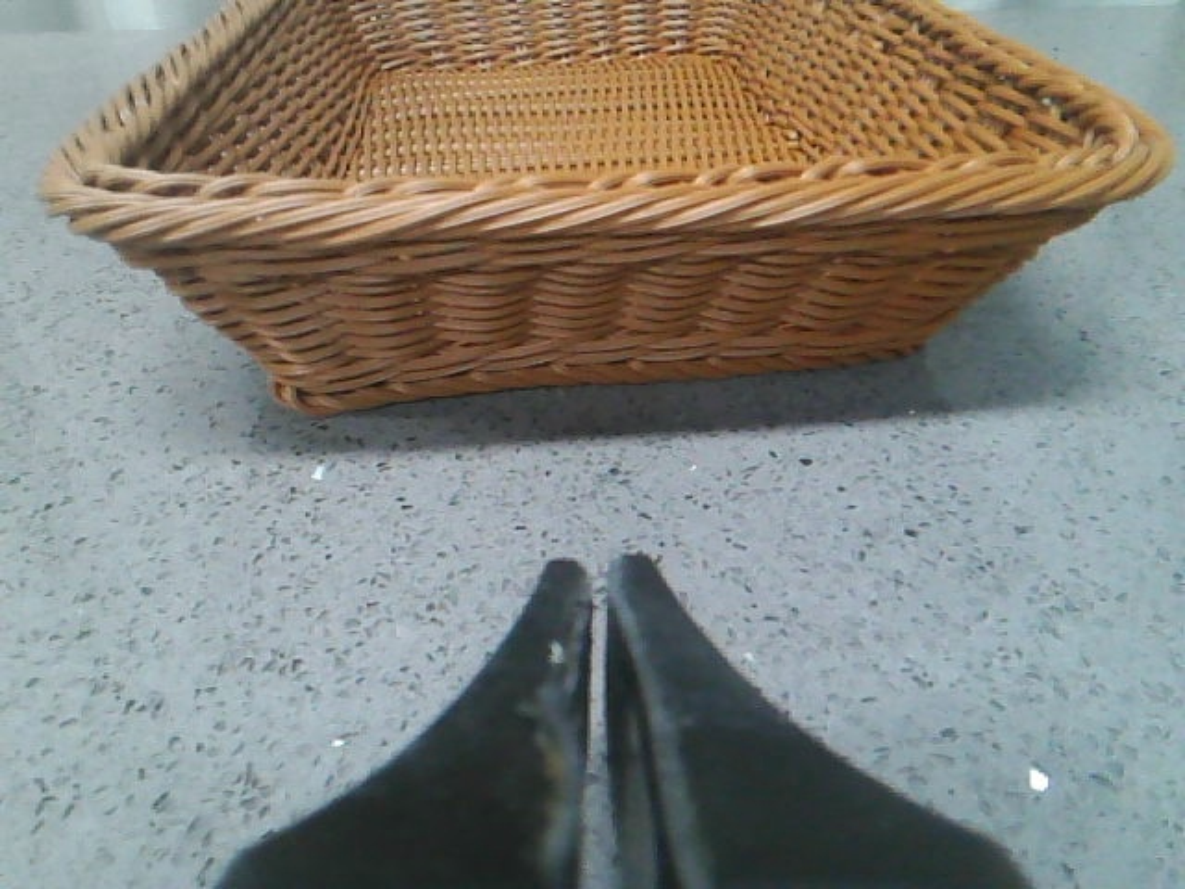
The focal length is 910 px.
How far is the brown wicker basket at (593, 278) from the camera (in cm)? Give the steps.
Real size ≈ 21.4 cm
Edge pixels: (47, 208), (1106, 208)
Size in the image = 1106 - 47 = 1059 px
Depth = focal length * real size / size in the image = 910 * 21.4 / 1059 = 18.4 cm
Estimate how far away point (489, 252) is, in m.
0.19
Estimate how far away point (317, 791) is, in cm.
14.7
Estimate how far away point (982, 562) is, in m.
0.19
